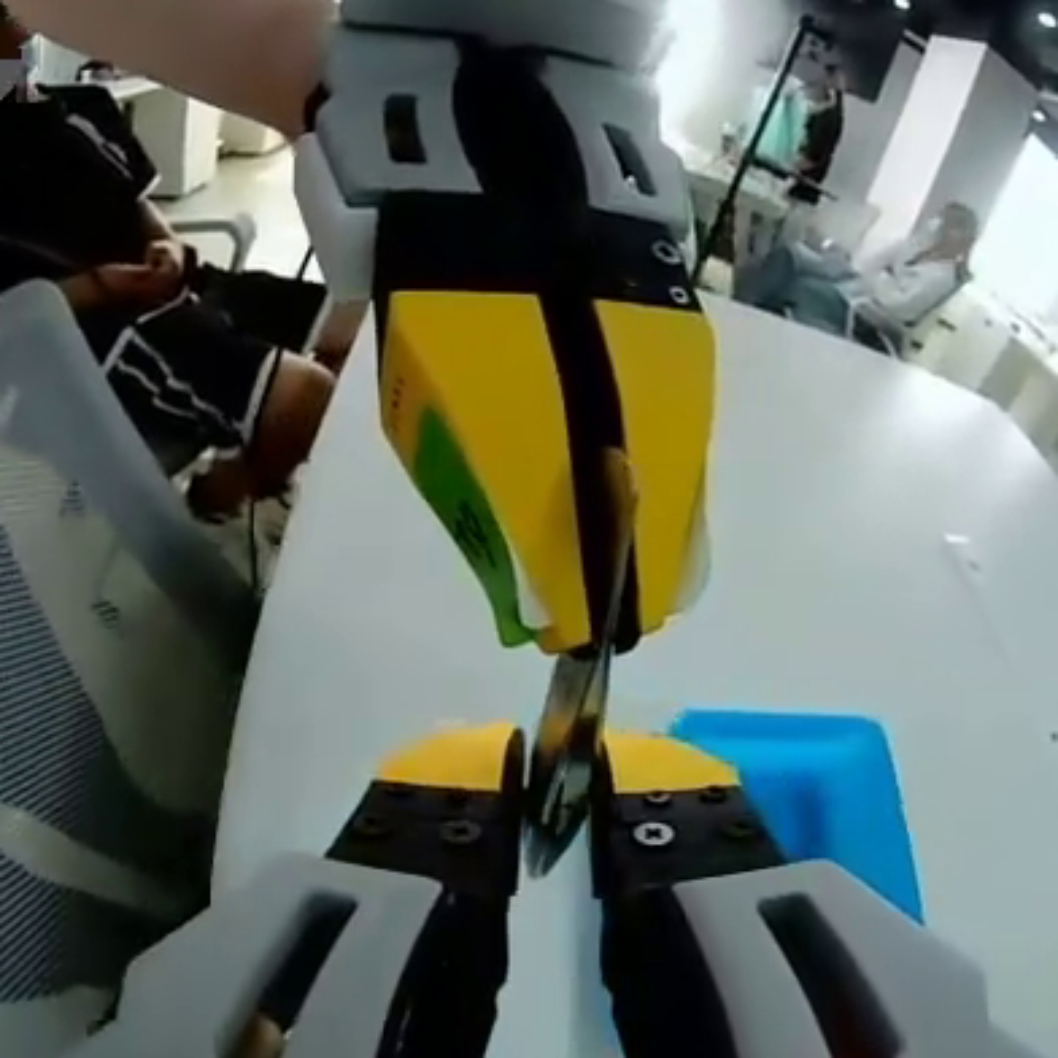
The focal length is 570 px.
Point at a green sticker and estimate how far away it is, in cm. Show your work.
Position in the image: (443, 479)
Opposite edges: (418, 430), (529, 640)
Size in the image = sqrt((529 - 418)**2 + (640 - 430)**2) = 238 px
Physical size ~ 3.0 cm
Depth = focal length * physical size / size in the image = 570 * 3.0 / 238 = 7.2 cm
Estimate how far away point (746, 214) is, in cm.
206.7
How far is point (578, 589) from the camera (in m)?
0.064
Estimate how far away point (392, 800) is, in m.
0.076
